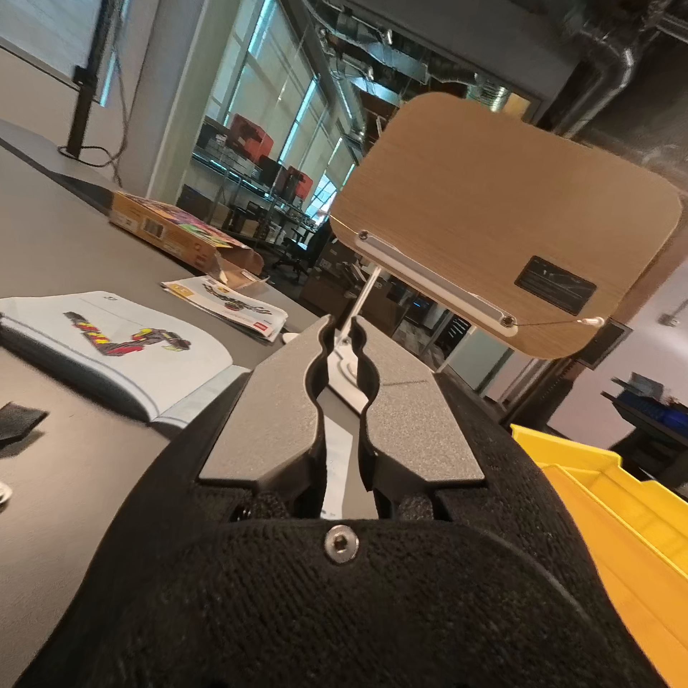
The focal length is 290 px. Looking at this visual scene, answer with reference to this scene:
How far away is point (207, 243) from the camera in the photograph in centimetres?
41.4

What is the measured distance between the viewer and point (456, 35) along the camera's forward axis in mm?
2183

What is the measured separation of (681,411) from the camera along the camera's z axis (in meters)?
1.621

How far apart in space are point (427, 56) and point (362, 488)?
3.983 meters

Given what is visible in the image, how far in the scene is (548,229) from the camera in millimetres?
324

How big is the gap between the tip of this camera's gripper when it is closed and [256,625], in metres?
0.125

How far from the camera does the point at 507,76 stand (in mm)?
2157

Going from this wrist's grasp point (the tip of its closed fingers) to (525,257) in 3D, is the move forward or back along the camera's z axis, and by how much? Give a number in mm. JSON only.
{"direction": "forward", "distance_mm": 172}

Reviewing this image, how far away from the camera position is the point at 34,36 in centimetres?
204.3

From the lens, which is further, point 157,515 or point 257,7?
point 257,7

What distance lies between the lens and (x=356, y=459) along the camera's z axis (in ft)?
0.824

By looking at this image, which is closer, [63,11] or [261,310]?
[261,310]

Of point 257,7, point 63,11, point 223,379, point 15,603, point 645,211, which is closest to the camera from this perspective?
point 15,603

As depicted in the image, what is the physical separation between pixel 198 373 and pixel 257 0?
496.7 cm

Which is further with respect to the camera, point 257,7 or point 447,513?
point 257,7

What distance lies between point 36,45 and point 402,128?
3391 millimetres

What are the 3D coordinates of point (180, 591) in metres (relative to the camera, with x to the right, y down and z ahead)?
(-0.025, 0.038, 0.045)

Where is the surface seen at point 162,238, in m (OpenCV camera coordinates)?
(-0.262, -0.152, 0.417)

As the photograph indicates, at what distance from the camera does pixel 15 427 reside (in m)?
0.130

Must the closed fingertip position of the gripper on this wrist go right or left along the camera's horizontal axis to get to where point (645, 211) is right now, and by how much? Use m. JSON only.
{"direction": "right", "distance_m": 0.318}

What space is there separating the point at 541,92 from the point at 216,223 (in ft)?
11.139

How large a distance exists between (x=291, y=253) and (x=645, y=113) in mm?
3879

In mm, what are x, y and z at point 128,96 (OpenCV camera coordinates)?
(-1973, -2265, 2642)

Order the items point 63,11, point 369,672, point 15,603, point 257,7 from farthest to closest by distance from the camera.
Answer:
point 257,7 → point 63,11 → point 15,603 → point 369,672

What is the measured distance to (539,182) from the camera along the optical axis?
1.091ft

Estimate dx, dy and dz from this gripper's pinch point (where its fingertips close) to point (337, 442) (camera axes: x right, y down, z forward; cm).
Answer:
(-0.6, 10.0, 10.0)

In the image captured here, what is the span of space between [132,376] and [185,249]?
30.2cm
